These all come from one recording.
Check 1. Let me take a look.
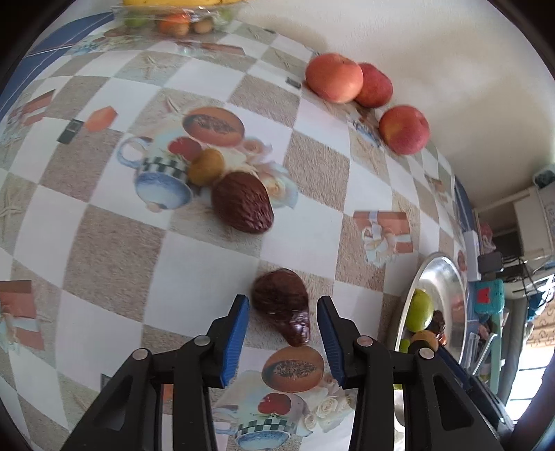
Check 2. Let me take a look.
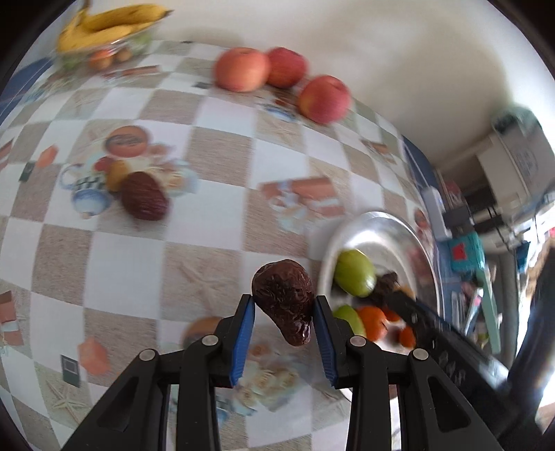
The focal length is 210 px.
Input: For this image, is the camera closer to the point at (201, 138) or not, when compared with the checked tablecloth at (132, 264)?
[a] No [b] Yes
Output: a
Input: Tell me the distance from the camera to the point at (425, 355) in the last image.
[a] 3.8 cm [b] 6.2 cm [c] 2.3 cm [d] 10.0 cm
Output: b
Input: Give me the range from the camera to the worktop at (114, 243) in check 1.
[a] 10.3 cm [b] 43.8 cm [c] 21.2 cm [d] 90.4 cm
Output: a
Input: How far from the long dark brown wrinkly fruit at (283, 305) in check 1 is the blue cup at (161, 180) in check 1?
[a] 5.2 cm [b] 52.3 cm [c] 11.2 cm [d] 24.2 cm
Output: c
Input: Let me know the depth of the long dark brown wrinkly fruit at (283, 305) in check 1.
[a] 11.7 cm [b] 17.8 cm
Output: a
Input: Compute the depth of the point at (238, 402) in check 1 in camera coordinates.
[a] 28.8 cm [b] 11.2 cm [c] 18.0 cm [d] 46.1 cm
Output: b
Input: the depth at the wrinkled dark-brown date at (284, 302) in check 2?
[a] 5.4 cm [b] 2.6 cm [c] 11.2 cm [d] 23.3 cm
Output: c
